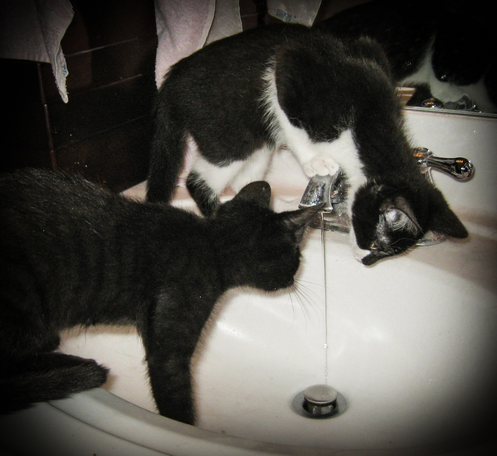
**Question:** How far away from the viewer does the metal drain stopper at column 319, row 402 sit, in centimetres?
**Answer:** around 78.4 centimeters

**Question:** Quick question, how long is the metal drain stopper at column 319, row 402, in centimetres?
**Answer:** around 6.3 centimeters

